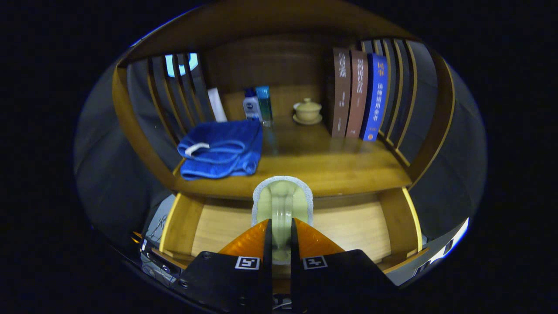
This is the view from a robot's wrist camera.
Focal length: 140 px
farther one between the blue towel @ x=222, y=150 and the surface at x=252, y=124 - The surface at x=252, y=124
the surface at x=387, y=181 distance from lens - 220 mm
camera-to-open drawer @ x=348, y=226 distance - 269 mm
the surface at x=202, y=133 depth estimate - 294 mm
